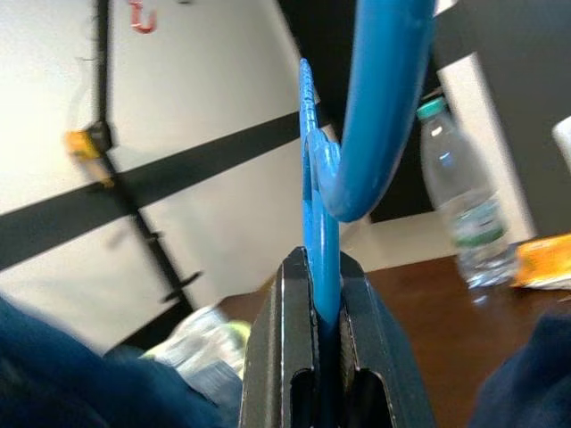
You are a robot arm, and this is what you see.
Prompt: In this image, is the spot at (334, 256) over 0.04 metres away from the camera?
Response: Yes

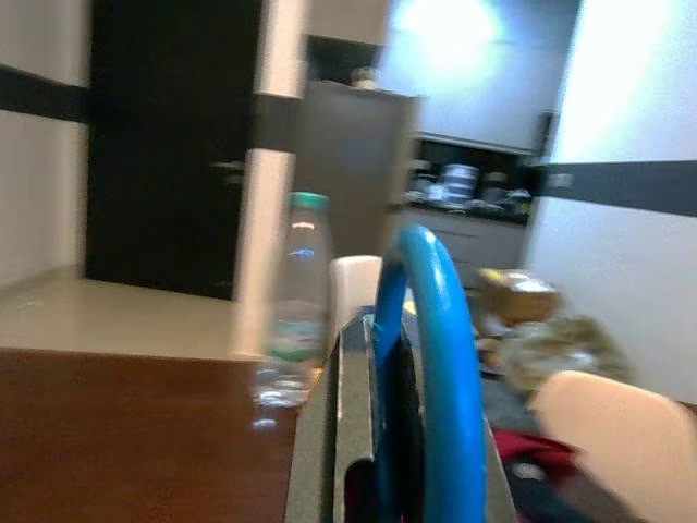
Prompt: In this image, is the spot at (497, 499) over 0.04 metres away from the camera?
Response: Yes

